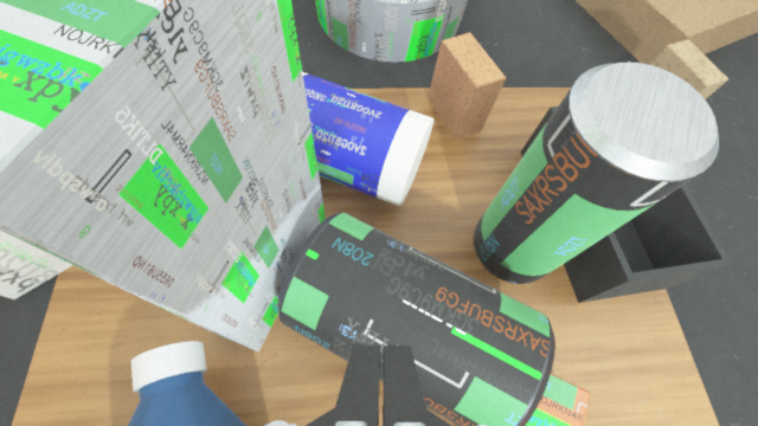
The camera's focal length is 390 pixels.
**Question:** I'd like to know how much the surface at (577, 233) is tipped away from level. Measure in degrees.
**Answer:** 90°.

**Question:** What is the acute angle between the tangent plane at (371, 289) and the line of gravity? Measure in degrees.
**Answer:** 82°.

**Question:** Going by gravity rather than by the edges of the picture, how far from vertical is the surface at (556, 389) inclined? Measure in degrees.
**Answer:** 90°.

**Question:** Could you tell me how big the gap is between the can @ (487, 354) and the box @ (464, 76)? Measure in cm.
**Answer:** 10.9 cm.

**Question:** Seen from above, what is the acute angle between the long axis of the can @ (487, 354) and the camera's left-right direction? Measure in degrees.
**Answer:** 28°.

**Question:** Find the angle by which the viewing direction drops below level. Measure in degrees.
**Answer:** 64°.

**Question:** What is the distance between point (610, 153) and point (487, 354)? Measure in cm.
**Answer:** 9.1 cm.

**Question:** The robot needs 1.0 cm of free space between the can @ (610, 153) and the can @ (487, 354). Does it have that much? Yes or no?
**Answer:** Yes.

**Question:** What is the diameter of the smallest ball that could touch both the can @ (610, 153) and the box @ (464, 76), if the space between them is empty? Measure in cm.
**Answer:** 6.2 cm.

